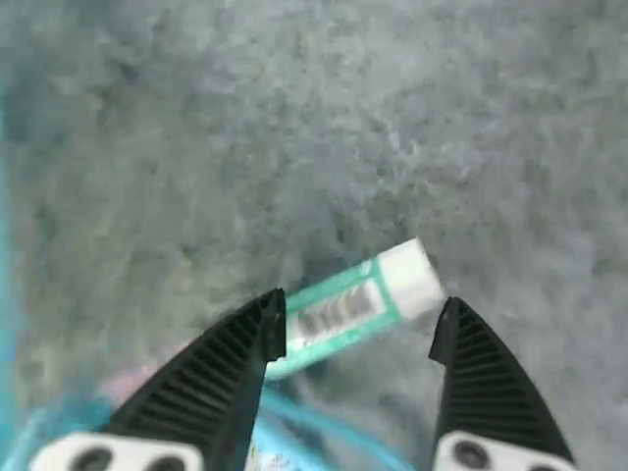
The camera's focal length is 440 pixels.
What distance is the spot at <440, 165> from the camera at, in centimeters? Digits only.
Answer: 12.8
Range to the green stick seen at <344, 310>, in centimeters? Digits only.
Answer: 12.3
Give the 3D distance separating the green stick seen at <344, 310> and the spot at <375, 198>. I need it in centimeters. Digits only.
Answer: 3.5
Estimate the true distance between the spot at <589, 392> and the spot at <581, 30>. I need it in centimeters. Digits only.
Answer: 10.2
